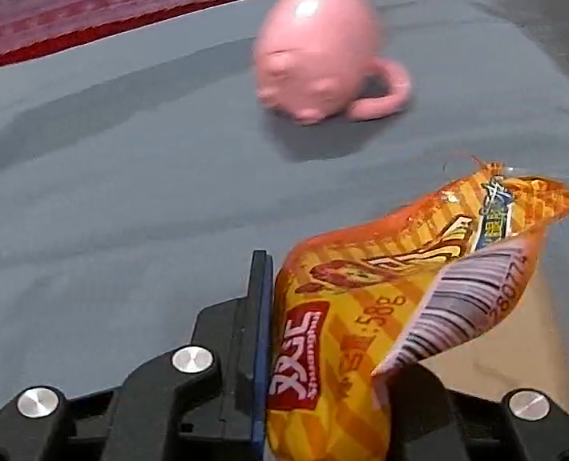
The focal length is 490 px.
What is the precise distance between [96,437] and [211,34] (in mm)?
382

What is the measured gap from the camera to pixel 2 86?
38.8 cm

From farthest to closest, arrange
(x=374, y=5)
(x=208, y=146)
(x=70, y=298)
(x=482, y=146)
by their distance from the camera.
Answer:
(x=374, y=5) > (x=208, y=146) > (x=482, y=146) > (x=70, y=298)

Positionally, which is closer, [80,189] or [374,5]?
[80,189]

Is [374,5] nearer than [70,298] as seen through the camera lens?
No

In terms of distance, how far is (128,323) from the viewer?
232 millimetres

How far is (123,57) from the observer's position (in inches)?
15.57

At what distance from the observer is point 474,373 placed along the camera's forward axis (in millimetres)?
198

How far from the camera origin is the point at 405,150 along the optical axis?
0.946 feet

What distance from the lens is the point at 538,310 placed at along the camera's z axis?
211 millimetres

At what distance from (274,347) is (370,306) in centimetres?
1.9

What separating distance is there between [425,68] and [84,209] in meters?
0.257

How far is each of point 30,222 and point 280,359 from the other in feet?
0.825

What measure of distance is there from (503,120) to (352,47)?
112 mm

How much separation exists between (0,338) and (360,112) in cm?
25.4

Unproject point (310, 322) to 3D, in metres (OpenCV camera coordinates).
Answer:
(0.005, 0.016, 0.087)

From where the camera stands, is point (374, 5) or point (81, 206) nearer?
point (81, 206)

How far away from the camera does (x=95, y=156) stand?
31.4cm

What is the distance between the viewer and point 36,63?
0.408 metres

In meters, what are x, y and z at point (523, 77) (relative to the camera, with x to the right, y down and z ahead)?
(0.179, -0.108, 0.325)

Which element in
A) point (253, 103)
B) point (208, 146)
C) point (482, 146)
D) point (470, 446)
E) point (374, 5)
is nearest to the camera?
point (470, 446)

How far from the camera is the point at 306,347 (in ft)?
0.274

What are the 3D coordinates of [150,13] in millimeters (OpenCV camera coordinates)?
(-329, -518, 1084)
